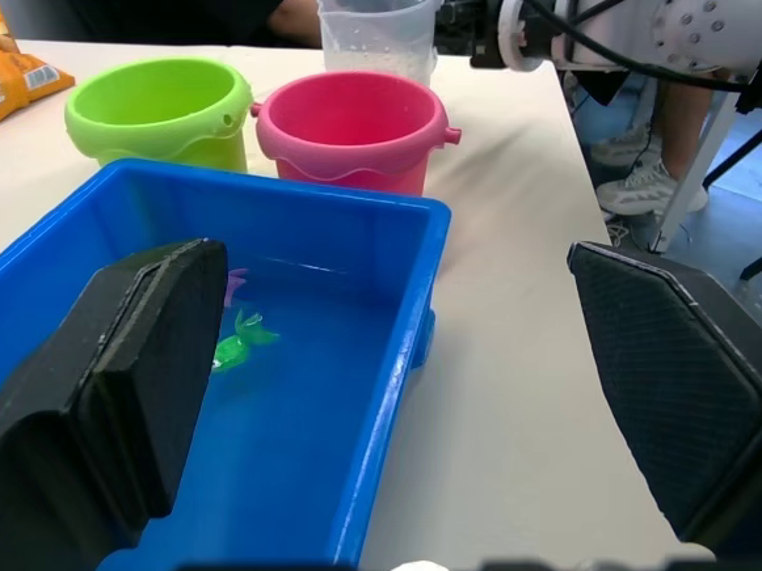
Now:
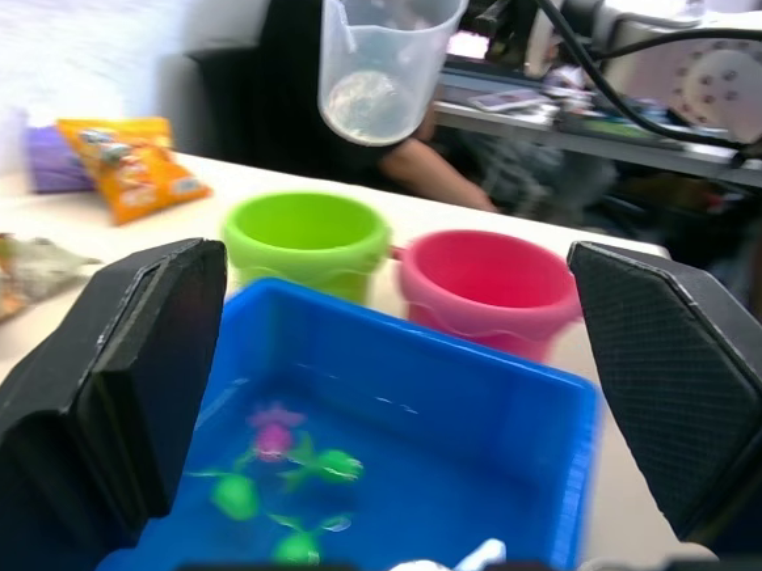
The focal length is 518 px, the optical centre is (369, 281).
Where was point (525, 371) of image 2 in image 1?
[381, 203]
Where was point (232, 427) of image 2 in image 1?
hidden
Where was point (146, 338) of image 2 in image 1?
on the gripper
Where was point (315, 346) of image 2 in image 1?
[187, 219]
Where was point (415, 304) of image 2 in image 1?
[277, 159]
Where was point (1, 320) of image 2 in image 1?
out of view
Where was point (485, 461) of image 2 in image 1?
[366, 294]
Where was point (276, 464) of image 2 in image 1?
hidden
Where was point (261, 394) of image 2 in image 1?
hidden
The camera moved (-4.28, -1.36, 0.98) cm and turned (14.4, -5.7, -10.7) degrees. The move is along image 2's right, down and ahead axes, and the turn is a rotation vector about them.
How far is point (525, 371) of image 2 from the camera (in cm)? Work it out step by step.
In image 1: (381, 203)
Lens distortion: small
Without the rotation = (381, 203) rotated by (-14.4, 5.7, 10.7) degrees = (435, 342)
Disparity in x = 435 − 525 = -90 px
Pixels from centre = 435 − 369 = 66 px
Depth = (focal length × move right − pixels from centre × move ahead) ÷ disparity = (518 × (-4.28) − 66 × 0.98) ÷ (-90) = (-2217.04 − 64.68) ÷ (-90) = -2281.72 ÷ (-90) = 25.4 cm
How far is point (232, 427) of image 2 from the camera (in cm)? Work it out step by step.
In image 1: hidden, so can't triangulate
Depth ≈ 28.3 cm
